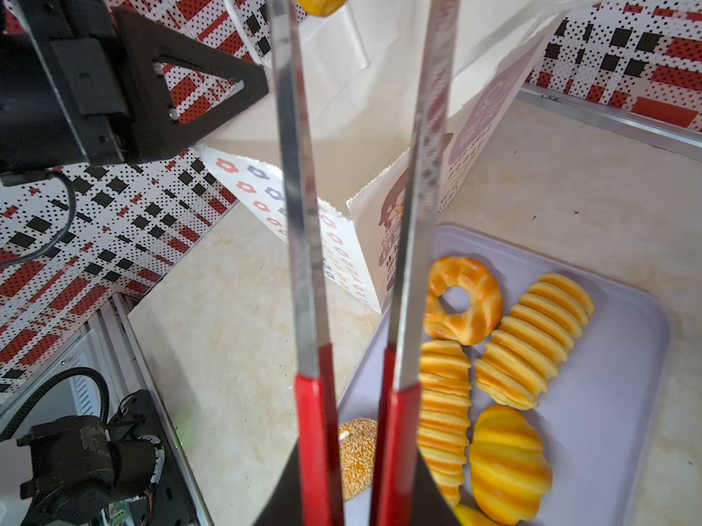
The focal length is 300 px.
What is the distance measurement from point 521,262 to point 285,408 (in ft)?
1.145

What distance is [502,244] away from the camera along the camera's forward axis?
37.5 cm

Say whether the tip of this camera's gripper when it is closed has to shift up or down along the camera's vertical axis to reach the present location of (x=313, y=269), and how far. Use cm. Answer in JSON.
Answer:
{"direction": "up", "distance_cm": 4.7}

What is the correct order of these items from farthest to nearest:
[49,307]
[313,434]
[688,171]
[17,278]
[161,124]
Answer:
[49,307], [17,278], [688,171], [161,124], [313,434]

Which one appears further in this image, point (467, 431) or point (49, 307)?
point (49, 307)

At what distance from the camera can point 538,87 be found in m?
0.487

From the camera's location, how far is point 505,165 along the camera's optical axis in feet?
1.411

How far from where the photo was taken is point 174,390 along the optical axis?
1.494ft

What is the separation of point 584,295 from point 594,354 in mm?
61

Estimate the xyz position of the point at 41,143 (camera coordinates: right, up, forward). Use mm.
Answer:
(-149, 54, 142)

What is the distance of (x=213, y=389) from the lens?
1.427 ft

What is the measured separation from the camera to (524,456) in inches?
10.31

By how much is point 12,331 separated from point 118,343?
158mm

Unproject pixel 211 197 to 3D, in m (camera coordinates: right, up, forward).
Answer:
(-0.287, 0.127, 0.608)

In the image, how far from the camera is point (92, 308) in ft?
1.864

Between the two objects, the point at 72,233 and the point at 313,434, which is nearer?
the point at 313,434

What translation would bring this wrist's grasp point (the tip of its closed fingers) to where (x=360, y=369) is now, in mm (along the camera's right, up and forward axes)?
(12, -79, 285)

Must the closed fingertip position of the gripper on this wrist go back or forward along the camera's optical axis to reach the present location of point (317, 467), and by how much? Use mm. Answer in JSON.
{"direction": "back", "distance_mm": 39}

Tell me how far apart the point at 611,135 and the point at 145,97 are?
0.532 meters

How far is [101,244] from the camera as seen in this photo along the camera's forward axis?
518 mm

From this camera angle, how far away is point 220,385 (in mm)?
434

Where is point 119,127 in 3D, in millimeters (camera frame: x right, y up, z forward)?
(-120, 66, 153)

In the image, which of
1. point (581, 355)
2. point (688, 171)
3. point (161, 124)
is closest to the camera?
point (161, 124)

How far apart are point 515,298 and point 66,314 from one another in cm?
74.1

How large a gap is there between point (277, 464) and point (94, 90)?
387 mm

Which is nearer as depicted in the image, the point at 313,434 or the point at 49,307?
the point at 313,434

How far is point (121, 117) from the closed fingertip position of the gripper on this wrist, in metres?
0.162
